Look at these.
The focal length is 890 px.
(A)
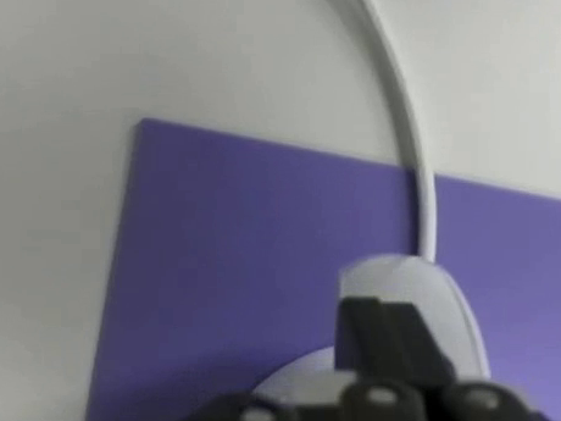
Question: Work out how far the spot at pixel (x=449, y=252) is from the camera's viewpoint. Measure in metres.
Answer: roughly 0.342 m

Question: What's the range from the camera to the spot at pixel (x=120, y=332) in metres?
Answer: roughly 0.350 m

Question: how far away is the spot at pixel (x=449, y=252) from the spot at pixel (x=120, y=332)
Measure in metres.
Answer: roughly 0.131 m

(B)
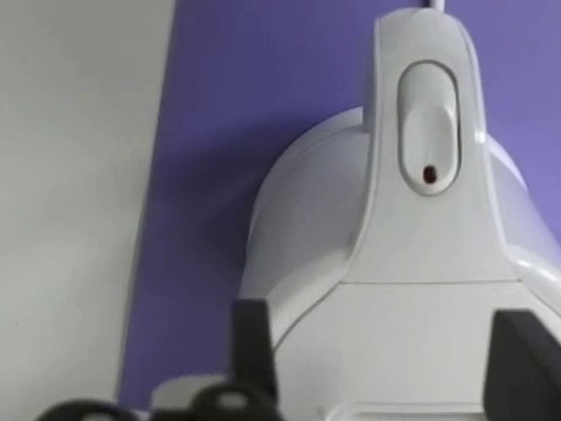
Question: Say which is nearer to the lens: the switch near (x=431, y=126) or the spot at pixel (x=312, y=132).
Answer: the switch near (x=431, y=126)

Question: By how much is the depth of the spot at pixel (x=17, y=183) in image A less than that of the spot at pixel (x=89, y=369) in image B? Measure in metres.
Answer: 0.131 m

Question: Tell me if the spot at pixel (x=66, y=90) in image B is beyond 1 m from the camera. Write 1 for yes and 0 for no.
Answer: 0

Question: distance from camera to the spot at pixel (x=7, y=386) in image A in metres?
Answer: roughly 0.355 m

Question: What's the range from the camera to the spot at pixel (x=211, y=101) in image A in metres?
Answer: roughly 0.339 m

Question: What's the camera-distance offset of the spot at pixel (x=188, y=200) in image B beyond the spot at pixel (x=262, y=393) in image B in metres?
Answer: roughly 0.317 m

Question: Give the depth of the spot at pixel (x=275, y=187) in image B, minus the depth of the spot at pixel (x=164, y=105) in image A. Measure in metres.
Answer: 0.063 m

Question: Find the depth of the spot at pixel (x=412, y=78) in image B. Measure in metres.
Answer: roughly 0.251 m

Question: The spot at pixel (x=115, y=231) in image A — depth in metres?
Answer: roughly 0.346 m

